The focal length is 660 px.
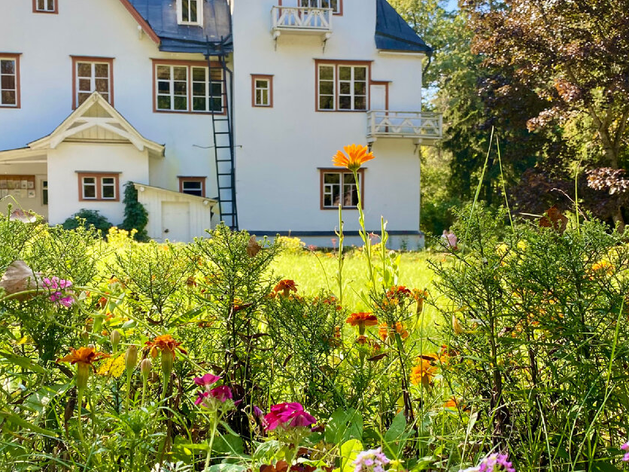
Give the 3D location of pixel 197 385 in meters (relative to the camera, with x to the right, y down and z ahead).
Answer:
(-0.26, 0.33, 1.43)

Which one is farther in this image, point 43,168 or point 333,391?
point 43,168

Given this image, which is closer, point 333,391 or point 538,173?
point 333,391

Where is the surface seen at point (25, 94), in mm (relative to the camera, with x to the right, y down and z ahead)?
(-7151, -3491, 16421)

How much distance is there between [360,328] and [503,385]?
413 mm

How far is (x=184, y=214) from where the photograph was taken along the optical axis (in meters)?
16.1

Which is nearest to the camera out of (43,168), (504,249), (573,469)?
(573,469)

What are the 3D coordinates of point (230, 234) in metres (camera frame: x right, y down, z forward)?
(-0.23, 0.00, 1.78)

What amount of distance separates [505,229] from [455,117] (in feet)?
74.4

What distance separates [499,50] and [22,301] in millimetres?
15052

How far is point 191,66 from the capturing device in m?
17.5

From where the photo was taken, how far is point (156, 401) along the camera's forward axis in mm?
1416

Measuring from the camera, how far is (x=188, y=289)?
6.09ft

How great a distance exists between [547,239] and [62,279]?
1191 millimetres

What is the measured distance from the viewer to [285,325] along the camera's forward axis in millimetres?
1624

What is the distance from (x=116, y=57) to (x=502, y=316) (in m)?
17.0

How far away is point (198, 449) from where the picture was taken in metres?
1.32

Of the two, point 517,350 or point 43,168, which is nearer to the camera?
point 517,350

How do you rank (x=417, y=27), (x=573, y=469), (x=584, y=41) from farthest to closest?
(x=417, y=27), (x=584, y=41), (x=573, y=469)

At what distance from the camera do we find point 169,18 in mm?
18115

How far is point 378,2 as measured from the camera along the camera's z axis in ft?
61.7

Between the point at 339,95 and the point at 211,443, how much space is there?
17.1 meters

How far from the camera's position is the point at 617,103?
1456 cm
